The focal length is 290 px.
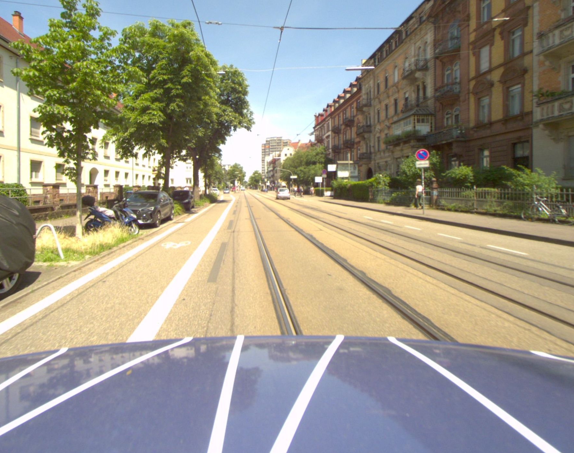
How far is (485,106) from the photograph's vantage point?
23.8m

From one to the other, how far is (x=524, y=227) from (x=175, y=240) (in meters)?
12.3

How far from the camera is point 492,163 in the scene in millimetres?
22914

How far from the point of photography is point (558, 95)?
1704 centimetres

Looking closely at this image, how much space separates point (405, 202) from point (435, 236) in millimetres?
12939

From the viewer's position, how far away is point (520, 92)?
20.3 meters

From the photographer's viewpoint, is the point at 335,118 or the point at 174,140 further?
the point at 335,118

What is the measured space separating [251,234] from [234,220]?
15.2ft

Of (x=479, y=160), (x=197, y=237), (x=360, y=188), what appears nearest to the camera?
(x=197, y=237)

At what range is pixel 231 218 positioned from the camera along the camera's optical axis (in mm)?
15346

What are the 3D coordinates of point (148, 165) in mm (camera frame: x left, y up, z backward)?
(21138, 9059, -41006)

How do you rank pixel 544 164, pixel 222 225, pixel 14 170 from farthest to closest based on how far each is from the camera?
pixel 544 164 > pixel 14 170 > pixel 222 225

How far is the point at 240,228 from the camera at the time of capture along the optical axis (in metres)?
12.1

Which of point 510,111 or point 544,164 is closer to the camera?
point 544,164

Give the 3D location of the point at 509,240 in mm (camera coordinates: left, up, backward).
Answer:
(-6716, -325, -10502)

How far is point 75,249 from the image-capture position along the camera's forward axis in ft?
23.8

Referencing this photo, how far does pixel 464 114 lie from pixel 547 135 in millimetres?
7315

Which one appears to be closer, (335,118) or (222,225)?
(222,225)

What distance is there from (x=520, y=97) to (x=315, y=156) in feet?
117

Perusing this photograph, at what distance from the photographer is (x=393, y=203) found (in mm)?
24020

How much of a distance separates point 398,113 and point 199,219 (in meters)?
28.0

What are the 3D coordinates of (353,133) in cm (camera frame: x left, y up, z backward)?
(-1015, 1483, -4741)

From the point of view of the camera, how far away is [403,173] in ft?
81.7
